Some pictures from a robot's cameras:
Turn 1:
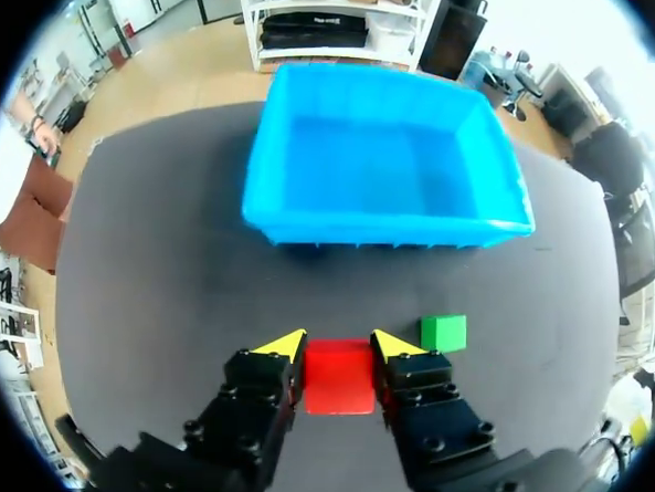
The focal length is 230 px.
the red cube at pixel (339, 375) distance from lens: 9.1 centimetres
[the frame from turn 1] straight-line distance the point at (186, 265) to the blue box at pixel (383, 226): 18.5 centimetres
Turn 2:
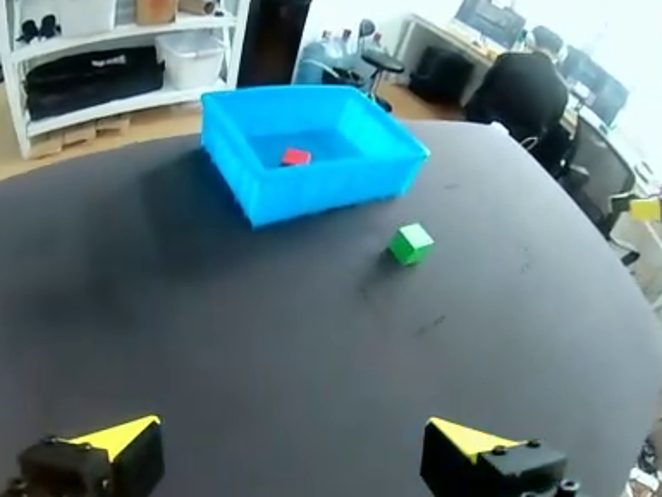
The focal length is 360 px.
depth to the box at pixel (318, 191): 36.7 centimetres
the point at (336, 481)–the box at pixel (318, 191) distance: 26.8 centimetres
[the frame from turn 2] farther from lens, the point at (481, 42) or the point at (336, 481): the point at (481, 42)
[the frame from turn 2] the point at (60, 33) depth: 104.4 centimetres
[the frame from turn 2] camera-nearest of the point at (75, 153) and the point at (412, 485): the point at (412, 485)
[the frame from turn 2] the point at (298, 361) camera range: 27.4 centimetres
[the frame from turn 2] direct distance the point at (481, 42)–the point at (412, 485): 305.2 centimetres
